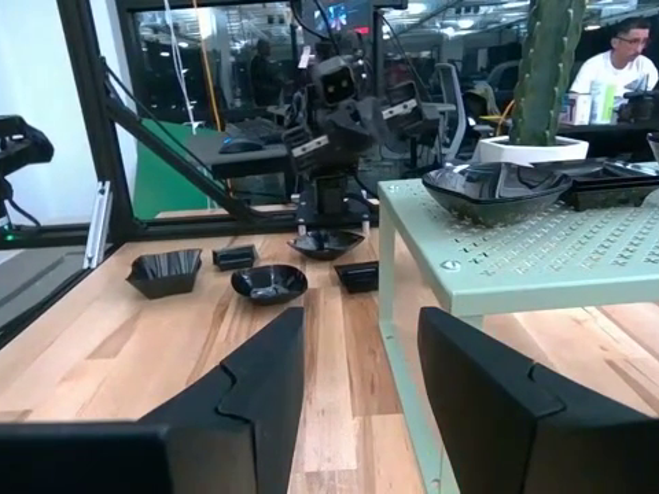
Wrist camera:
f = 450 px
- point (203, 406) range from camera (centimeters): 6
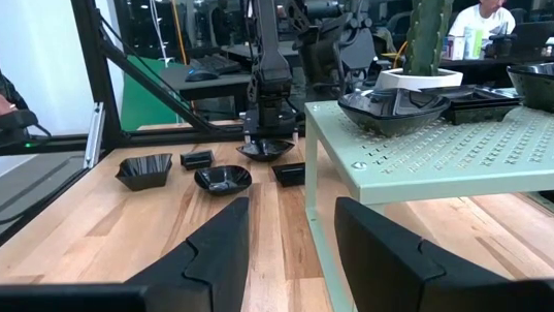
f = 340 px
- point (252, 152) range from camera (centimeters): 64
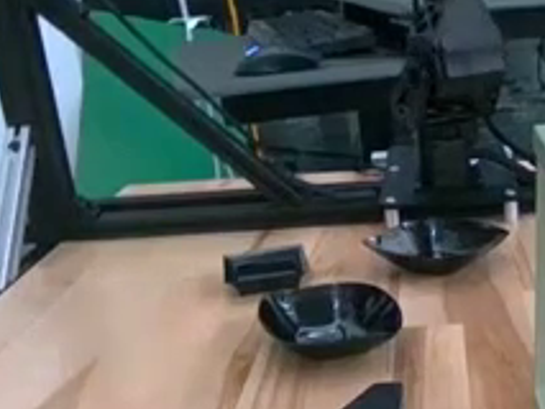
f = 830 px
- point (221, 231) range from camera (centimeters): 78
